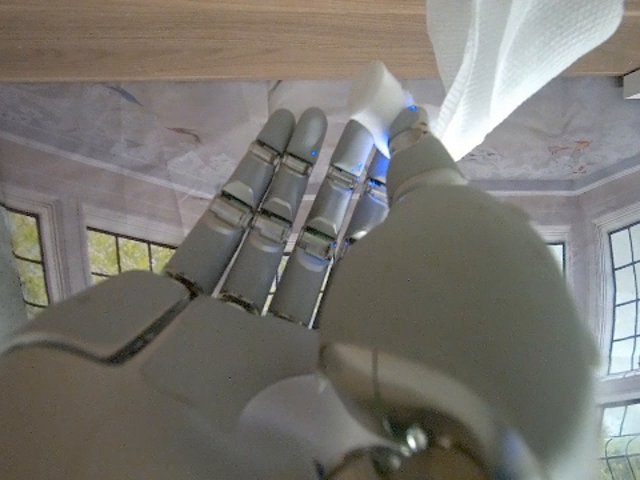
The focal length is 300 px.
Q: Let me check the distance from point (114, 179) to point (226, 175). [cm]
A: 19.1 cm
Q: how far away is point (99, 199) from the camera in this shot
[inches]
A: 19.4 in
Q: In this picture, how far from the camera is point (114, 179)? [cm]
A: 49.4 cm
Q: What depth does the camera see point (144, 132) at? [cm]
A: 50.0 cm
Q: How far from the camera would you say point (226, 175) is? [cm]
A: 52.2 cm
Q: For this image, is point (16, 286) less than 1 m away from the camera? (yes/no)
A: Yes
